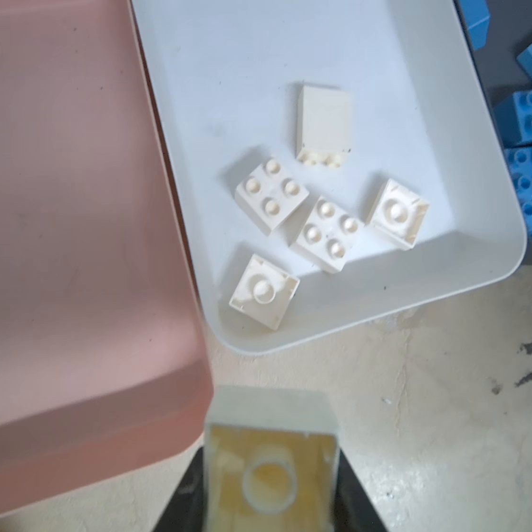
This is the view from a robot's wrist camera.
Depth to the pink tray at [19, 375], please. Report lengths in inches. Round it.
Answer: Approx. 7 in
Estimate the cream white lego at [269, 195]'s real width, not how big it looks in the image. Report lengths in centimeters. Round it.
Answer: Approx. 3 cm
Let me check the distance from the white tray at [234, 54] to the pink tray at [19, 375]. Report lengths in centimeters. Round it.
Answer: Approx. 23 cm
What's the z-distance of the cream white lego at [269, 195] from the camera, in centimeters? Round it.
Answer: Approx. 19 cm
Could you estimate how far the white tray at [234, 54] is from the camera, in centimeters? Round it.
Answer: Approx. 21 cm
